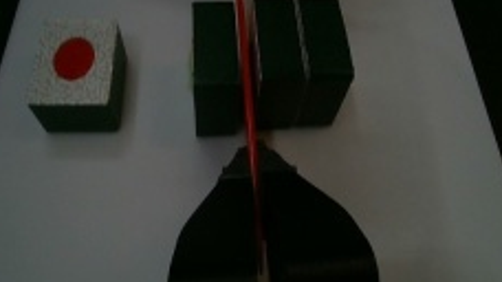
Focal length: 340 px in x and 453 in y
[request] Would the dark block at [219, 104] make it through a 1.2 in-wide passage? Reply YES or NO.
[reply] YES
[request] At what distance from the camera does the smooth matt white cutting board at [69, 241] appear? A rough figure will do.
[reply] 6 in
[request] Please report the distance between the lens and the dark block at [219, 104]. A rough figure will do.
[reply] 6 in
